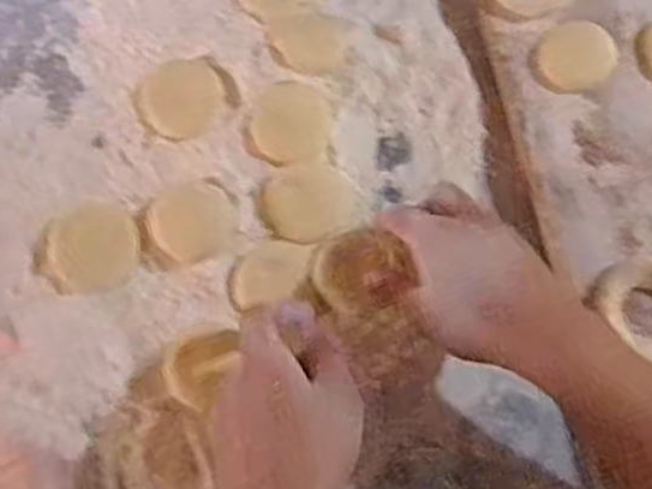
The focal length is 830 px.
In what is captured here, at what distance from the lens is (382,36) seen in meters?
0.59

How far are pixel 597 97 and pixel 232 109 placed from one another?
9.78 inches

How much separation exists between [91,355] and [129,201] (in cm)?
10.4

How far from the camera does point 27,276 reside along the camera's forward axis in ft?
1.90

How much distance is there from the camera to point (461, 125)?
572mm

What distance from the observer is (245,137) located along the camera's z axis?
571 mm

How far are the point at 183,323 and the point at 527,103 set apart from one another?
0.27m

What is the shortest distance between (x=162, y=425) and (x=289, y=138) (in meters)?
0.20

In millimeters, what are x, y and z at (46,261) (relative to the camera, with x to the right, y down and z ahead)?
(-183, 10, 580)

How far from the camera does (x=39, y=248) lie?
583 millimetres

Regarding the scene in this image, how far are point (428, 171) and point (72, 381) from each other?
268mm

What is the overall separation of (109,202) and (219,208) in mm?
79

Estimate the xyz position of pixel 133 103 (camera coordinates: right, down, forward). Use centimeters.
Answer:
(-13.2, -9.9, 60.0)

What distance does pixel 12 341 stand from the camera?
1.872ft

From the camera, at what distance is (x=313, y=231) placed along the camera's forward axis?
563 mm

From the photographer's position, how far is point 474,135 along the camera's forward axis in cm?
56.8

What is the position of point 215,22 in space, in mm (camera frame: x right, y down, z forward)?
(-77, -159, 600)

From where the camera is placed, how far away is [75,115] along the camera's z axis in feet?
1.99
